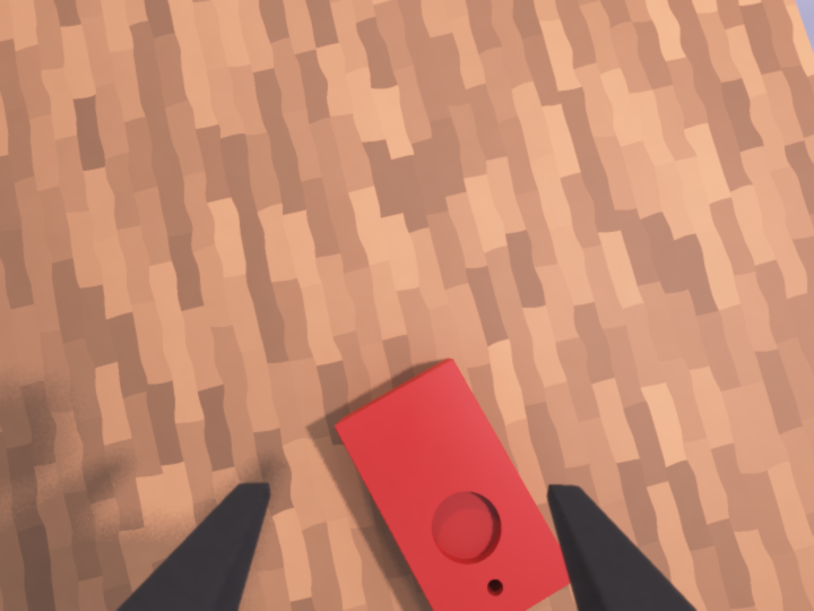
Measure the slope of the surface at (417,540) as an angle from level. ~0°
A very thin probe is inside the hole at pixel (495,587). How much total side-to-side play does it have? ~0.3 in
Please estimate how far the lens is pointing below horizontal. ~84°
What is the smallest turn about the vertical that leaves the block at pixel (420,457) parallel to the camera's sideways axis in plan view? ~61°
